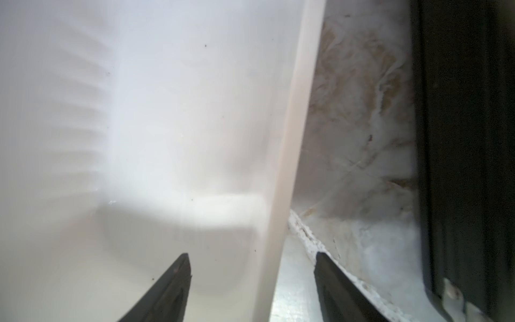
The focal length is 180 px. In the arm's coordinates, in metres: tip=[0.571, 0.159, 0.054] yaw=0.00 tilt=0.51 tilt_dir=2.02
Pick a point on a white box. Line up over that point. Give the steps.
White box: at (153, 111)
Going straight down, the gripper lands at: (265, 238)
Gap right in the image ~ -0.082 m
Gap up in the image ~ 0.083 m
Image right, in the arm's axes = (cos(yaw), sin(yaw)) = (cos(0.00), sin(0.00)) = (1.000, 0.000)
Image up, in the arm's axes = (-sin(yaw), cos(yaw)) = (0.000, 1.000)
Move = gap right * image right + gap up * image up = -0.082 * (1.000, 0.000) + 0.083 * (0.000, 1.000) = (-0.082, 0.083) m
Goal = tip + move = (0.571, 0.159) + (-0.082, 0.083) = (0.489, 0.242) m
Distance to move = sqrt((-0.082)**2 + 0.083**2) = 0.117 m
Already lined up (within 0.02 m)? 0.117 >= 0.02, so no
